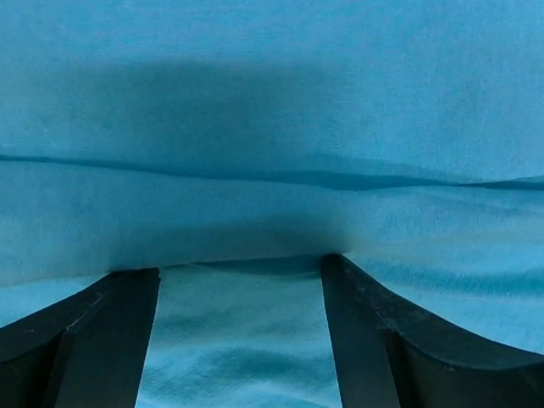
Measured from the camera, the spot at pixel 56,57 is 119 millimetres away.
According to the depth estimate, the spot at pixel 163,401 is 182 millimetres from the camera.
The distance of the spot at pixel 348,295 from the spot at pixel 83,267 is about 88 millimetres.
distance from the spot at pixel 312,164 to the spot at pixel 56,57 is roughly 78 millimetres
